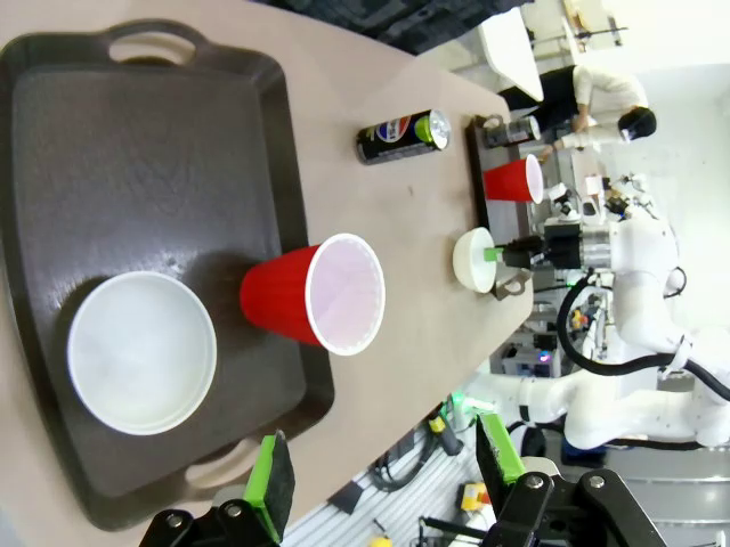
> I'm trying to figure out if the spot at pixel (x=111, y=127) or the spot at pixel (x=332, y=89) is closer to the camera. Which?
spot at pixel (x=111, y=127)
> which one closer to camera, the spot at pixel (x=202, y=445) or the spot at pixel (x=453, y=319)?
spot at pixel (x=202, y=445)
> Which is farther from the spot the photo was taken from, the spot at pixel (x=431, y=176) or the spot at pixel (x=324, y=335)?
spot at pixel (x=431, y=176)
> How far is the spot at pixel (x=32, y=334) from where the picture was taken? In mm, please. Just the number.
221
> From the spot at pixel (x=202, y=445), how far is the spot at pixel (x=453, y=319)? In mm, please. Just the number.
496
